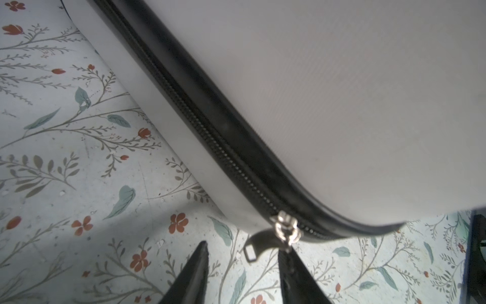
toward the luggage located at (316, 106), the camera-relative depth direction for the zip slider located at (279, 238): closer
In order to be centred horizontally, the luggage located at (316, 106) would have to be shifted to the left.
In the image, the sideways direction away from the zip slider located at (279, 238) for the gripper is left.
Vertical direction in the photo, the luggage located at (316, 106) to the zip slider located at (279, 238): down.
